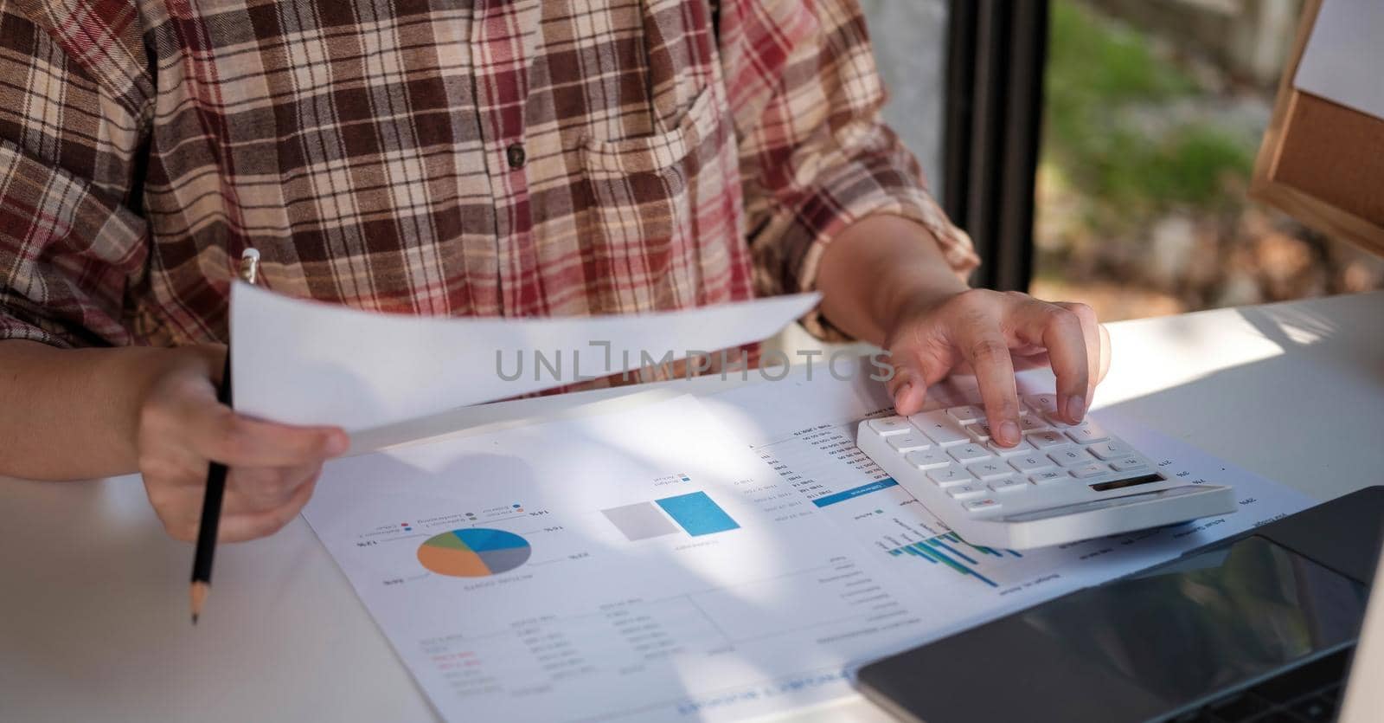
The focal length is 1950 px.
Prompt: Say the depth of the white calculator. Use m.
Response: 0.844 metres

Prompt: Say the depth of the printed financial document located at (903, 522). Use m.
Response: 0.834 metres

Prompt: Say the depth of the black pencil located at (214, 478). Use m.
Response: 0.756 metres

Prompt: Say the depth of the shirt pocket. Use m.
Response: 1.152 metres

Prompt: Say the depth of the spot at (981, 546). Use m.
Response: 0.814 metres

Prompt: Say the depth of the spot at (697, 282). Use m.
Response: 1.227 metres

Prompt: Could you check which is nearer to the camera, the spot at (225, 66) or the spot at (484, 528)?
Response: the spot at (484, 528)

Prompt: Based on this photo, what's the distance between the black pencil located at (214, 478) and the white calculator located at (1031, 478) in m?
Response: 0.343 metres

